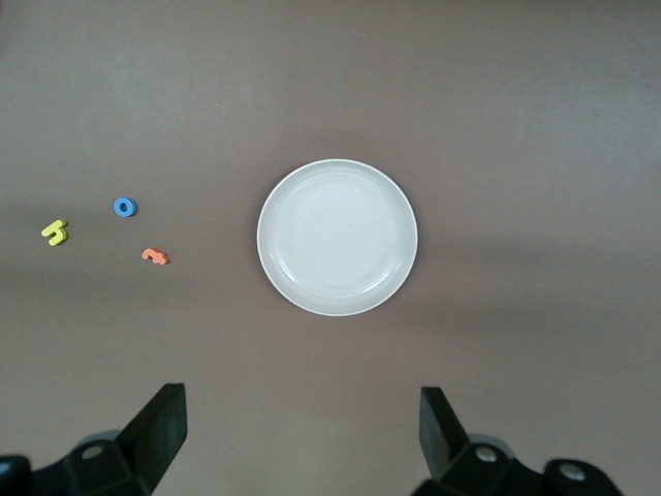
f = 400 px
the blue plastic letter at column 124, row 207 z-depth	51.8 cm.
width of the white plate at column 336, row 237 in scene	19.7 cm.
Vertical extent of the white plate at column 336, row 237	2.0 cm.
